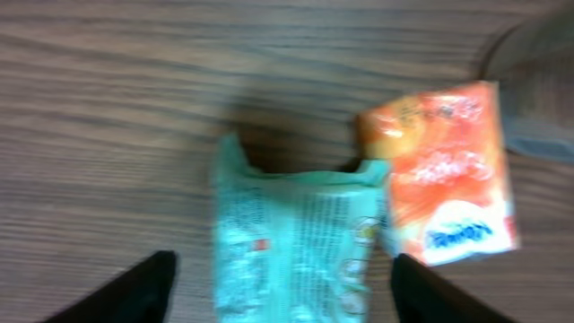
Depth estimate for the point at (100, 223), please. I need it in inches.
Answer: ~5.8 in.
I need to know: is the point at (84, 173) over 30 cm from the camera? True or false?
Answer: False.
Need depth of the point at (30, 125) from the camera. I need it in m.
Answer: ~0.138 m.
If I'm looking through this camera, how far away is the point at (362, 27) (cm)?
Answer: ~13.6 cm.
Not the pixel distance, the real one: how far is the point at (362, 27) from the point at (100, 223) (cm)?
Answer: ~16.1 cm.
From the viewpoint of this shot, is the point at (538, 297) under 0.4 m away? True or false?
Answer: True.
